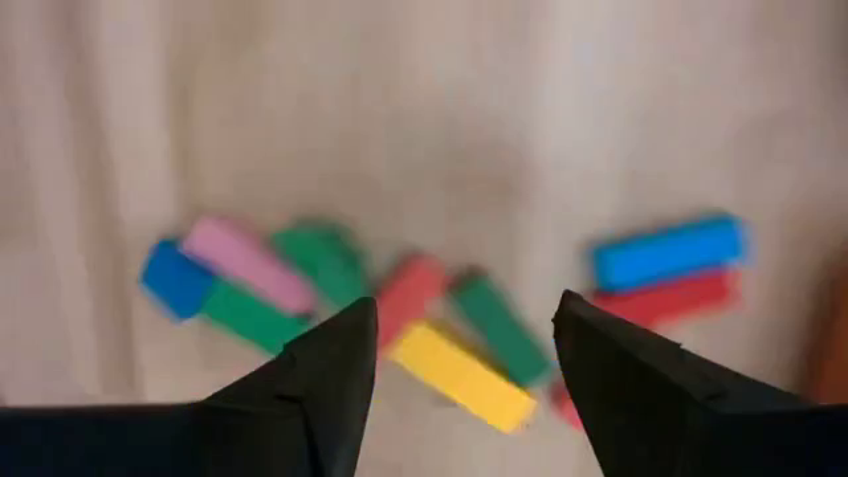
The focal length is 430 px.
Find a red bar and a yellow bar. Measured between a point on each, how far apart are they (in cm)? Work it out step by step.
Red bar: pixel (410, 297), depth ≈ 24.3 cm
Yellow bar: pixel (459, 378), depth ≈ 25.2 cm
Gap in the image plane ≈ 5.7 cm
Depth gap = 25.2 - 24.3 = 0.9 cm
Straight-line distance = sqrt(gap in the image plane^2 + depth gap^2) = sqrt(5.7^2 + 0.9^2) = 5.8 cm
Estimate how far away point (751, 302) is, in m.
0.25
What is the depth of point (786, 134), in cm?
23.1
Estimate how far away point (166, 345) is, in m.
0.27
